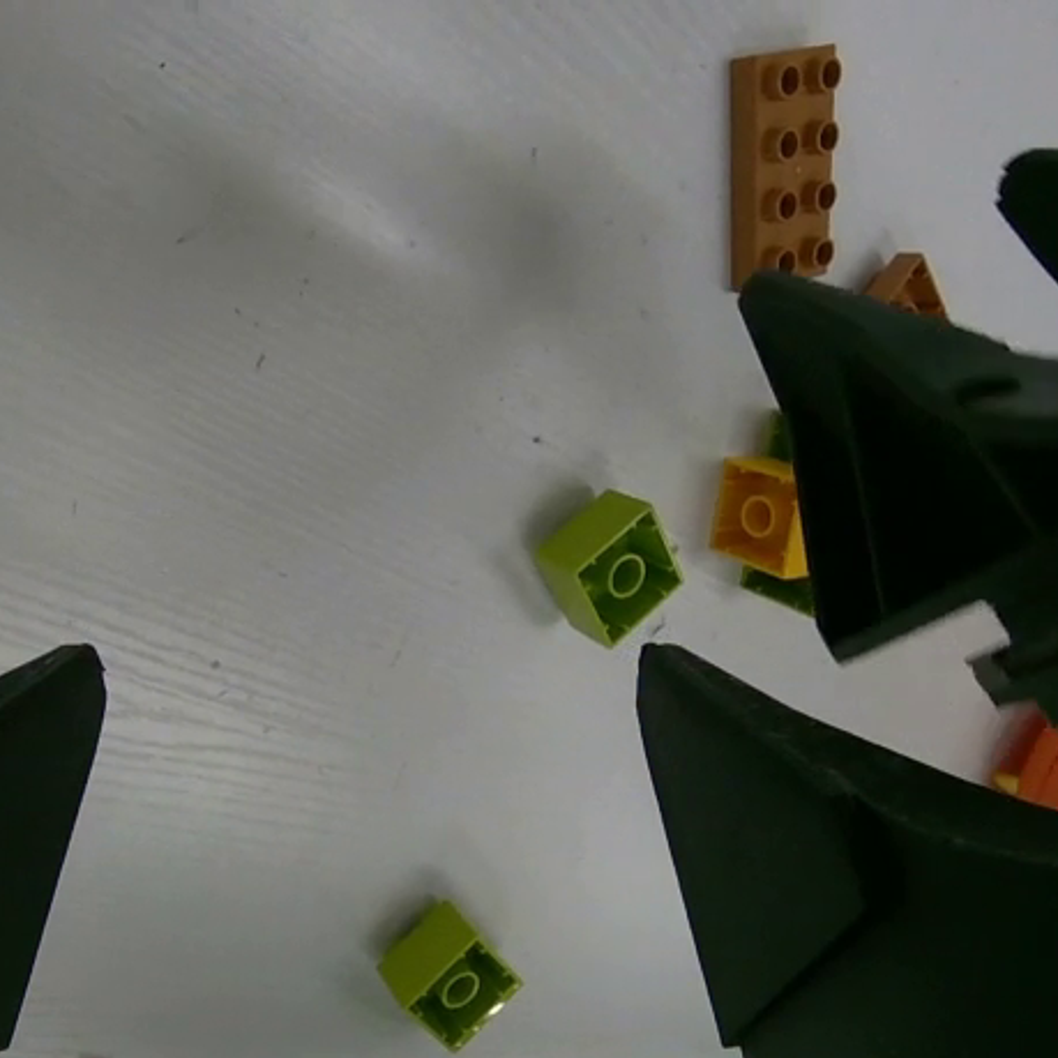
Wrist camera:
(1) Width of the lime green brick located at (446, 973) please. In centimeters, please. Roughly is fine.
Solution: 4 centimeters.
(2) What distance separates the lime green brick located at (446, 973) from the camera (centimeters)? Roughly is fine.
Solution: 28 centimeters.
